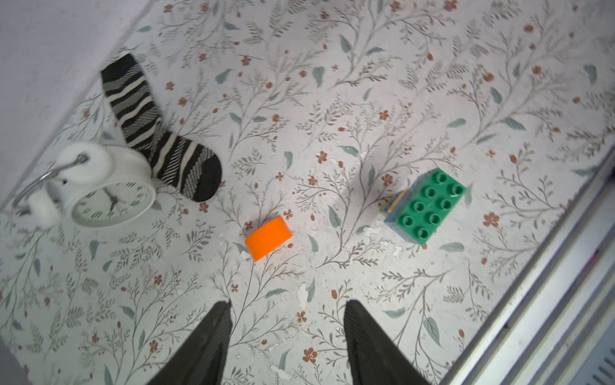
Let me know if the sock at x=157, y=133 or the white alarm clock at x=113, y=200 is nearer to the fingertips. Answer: The white alarm clock
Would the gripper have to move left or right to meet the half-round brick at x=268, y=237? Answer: Left
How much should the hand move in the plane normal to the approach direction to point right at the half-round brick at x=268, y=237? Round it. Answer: Left 0.03 metres, then down 0.09 metres
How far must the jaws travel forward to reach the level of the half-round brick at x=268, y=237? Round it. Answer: 0.17 metres
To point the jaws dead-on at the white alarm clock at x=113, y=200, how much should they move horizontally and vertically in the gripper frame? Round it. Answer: Left 0.24 metres, then down 0.05 metres
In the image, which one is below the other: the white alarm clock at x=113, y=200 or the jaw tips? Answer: The jaw tips
